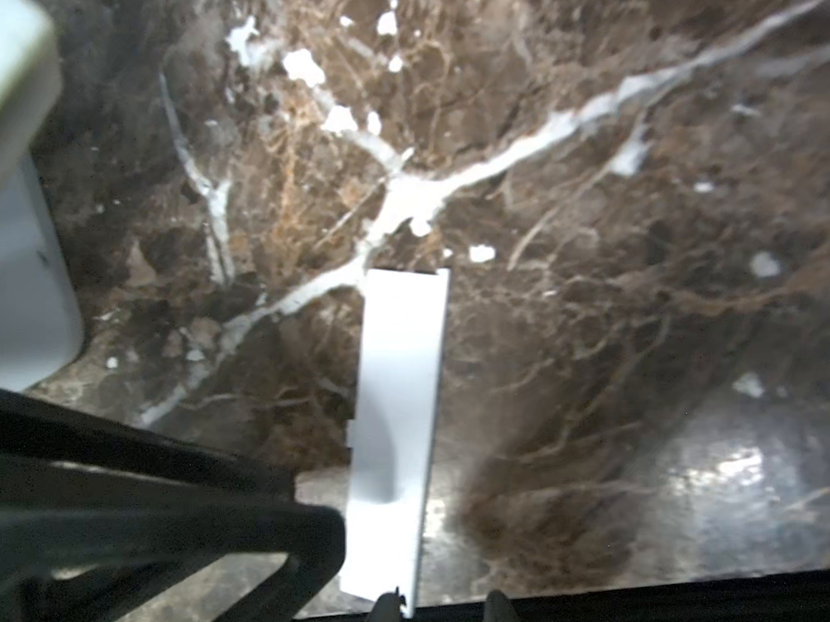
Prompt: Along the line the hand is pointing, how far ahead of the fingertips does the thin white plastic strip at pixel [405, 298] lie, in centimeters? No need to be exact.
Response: 5 centimeters from the fingertips.

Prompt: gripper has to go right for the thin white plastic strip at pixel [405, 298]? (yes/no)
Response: no

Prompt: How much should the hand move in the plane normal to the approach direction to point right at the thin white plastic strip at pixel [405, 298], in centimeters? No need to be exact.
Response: Go 1 centimeter to the left and 5 centimeters up.

